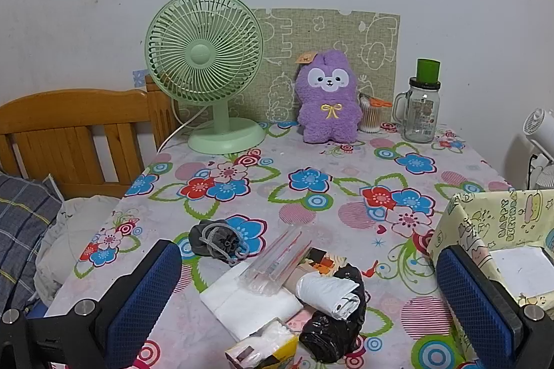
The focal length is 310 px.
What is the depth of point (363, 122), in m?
0.72
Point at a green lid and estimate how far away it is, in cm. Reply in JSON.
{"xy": [427, 72], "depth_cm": 61.1}
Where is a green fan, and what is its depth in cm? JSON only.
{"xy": [205, 36], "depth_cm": 46.7}
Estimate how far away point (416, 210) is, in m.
0.44
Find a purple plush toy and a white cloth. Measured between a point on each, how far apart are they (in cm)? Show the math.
Purple plush toy: at (330, 113), depth ≈ 63.9 cm
White cloth: at (244, 311), depth ≈ 25.0 cm
Difference in the image plane ≈ 25.2 cm
Depth difference = 63.9 − 25.0 = 38.9 cm
Distance = √(difference in the image plane² + depth difference²) = √(25.2² + 38.9²) = 46.3 cm
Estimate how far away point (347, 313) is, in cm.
22.5
